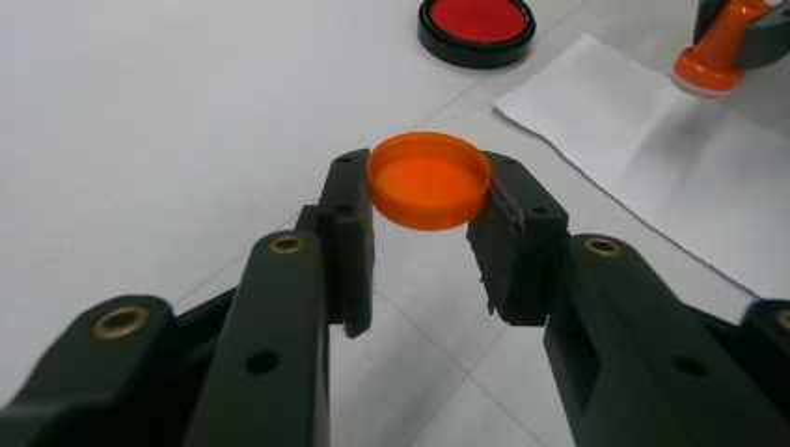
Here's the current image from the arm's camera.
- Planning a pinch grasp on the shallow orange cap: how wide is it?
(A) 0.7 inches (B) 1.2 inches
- B
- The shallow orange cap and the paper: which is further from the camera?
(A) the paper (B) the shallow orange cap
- A
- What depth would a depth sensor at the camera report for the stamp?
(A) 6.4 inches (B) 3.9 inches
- A
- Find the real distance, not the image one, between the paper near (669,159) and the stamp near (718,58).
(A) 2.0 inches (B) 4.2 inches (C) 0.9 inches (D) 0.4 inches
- A
